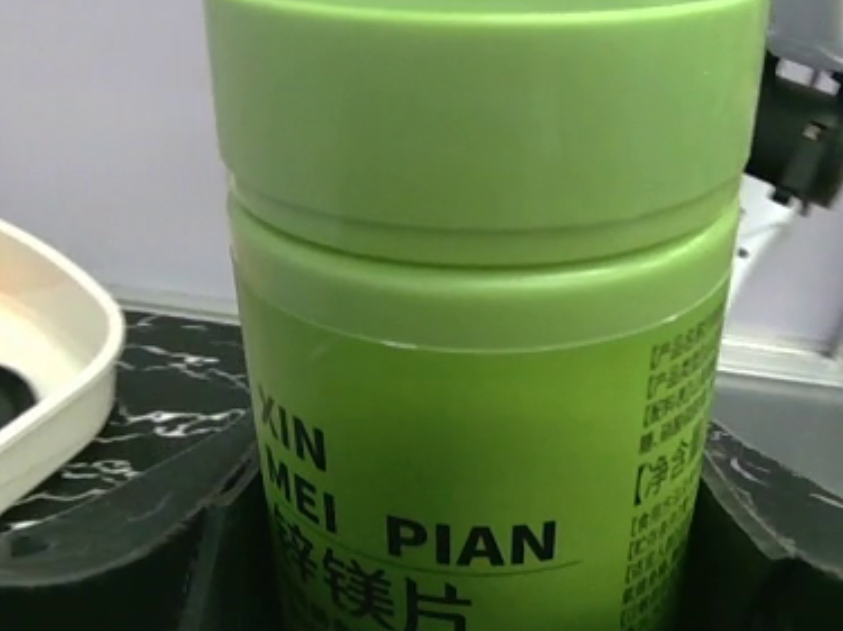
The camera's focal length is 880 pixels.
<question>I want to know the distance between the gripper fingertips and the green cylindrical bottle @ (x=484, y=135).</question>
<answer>roughly 92mm</answer>
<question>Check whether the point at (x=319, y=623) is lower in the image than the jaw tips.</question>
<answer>yes</answer>
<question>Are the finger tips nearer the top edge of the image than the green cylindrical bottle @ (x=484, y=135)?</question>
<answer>no</answer>
